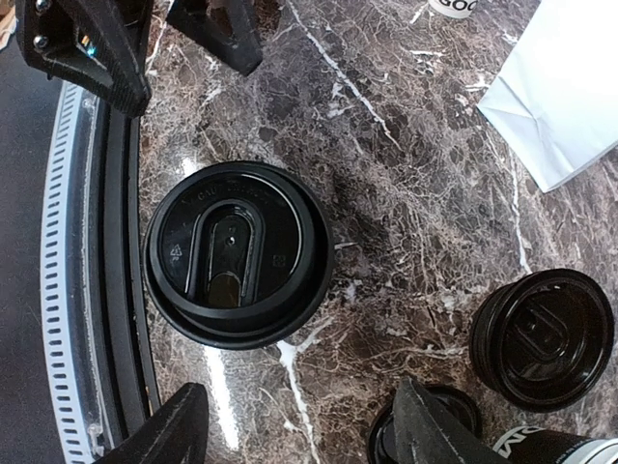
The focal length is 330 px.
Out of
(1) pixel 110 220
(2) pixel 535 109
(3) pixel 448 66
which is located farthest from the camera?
(3) pixel 448 66

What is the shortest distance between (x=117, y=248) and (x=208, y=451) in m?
0.19

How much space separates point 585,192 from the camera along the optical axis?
0.26m

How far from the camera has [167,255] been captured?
134 mm

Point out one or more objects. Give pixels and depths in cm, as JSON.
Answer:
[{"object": "worktop", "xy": [406, 164], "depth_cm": 27.5}, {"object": "takeout coffee", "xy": [237, 251], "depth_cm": 13.6}]

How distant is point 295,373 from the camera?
23.4 centimetres

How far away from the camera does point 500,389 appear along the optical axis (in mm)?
157

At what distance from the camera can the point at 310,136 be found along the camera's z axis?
0.941 ft

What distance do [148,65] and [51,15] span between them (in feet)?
0.89

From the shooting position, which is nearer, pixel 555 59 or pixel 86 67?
pixel 86 67

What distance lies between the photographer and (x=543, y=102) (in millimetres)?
208

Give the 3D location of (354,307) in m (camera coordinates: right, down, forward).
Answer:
(0.042, 0.057, 0.245)

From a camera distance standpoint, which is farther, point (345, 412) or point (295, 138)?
point (295, 138)

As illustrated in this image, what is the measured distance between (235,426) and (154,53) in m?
0.40

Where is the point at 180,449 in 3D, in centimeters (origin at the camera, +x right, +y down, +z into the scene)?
(-3.2, 5.7, 7.1)

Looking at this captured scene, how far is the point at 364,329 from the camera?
24.0 cm

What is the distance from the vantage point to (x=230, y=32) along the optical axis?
0.477 feet

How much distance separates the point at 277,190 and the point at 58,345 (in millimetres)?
271
